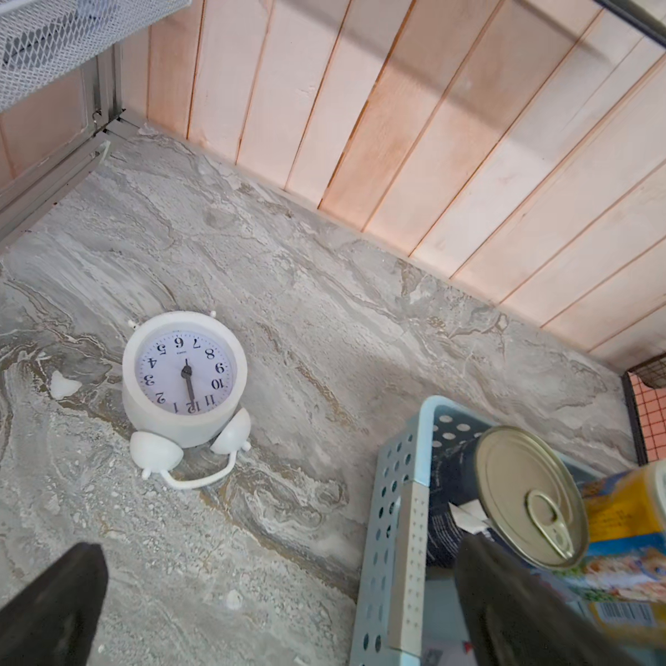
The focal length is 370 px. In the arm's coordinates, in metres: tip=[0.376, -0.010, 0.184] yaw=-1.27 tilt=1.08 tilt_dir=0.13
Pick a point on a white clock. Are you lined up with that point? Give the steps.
White clock: pixel (185, 357)
Going straight down, the gripper lands at: (194, 583)
Error right in the image ≈ -0.027 m
Error up in the image ≈ 0.133 m
Image right, in the arm's axes = (cos(yaw), sin(yaw)) = (cos(-1.27), sin(-1.27)) = (0.296, -0.955)
Image up, in the arm's axes = (-sin(yaw), cos(yaw)) = (0.955, 0.296)
Move = error right × image right + error up × image up = -0.027 × (0.296, -0.955) + 0.133 × (0.955, 0.296) = (0.119, 0.065) m
New position = tip + move = (0.376, -0.010) + (0.119, 0.065) = (0.495, 0.055) m
Distance to move = √(0.119² + 0.065²) = 0.136 m
Lined up (within 0.02 m)? 0.136 ≥ 0.02, so no
